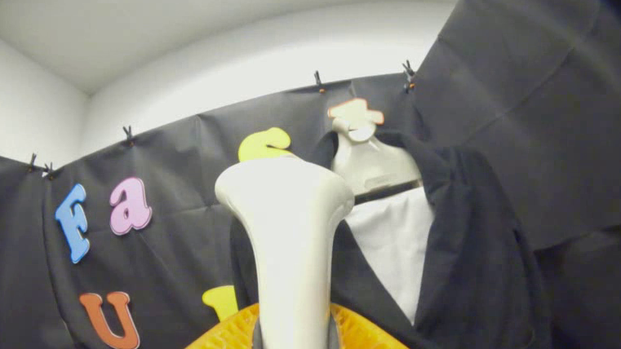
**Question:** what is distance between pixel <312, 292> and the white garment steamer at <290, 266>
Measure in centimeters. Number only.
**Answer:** 1.7

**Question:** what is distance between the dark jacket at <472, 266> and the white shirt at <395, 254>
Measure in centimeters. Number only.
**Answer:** 10.7

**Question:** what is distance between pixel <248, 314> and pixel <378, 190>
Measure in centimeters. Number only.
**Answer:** 26.5

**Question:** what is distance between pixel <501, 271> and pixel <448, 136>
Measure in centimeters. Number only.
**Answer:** 73.4

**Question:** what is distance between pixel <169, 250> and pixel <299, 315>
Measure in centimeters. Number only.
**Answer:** 81.1

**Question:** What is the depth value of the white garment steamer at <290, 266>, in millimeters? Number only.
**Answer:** 113

